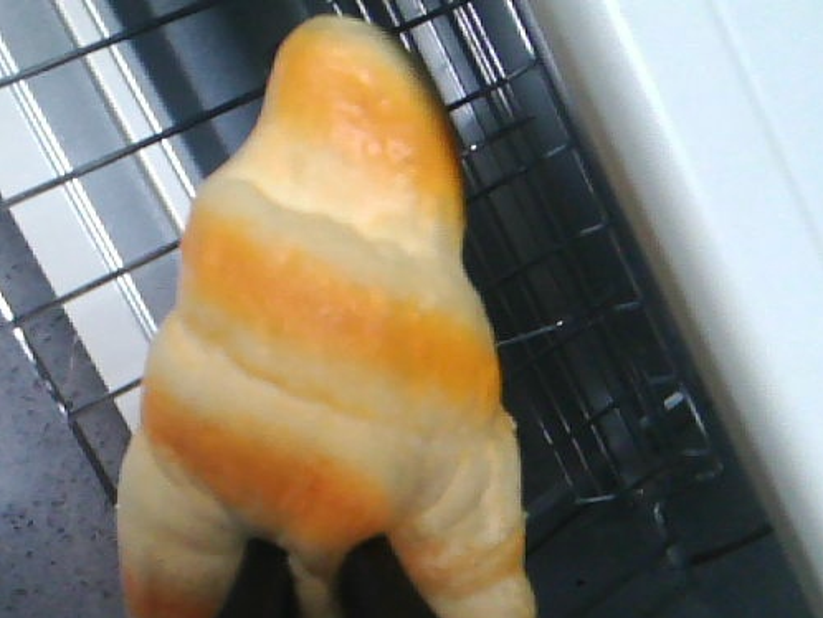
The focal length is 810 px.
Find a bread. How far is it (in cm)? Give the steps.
Position in the image: (324, 413)
Edges: (145, 372), (490, 335)
Apparent span = √((490 - 145)² + (372 - 335)²) = 347 px
Physical span ≈ 5.2 cm
Distance from the camera = focal length × physical span / apparent span = 810 × 5.2 / 347 = 12.1 cm
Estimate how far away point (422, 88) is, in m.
0.128
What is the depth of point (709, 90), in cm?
8.5
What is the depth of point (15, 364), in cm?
23.9
